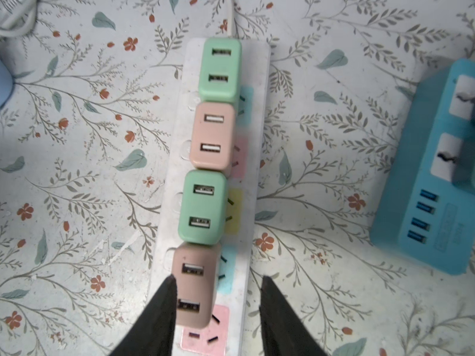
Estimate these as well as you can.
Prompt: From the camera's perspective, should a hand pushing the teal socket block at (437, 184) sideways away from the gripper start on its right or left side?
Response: Left.

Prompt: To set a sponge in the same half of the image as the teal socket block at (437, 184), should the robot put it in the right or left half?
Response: Right.

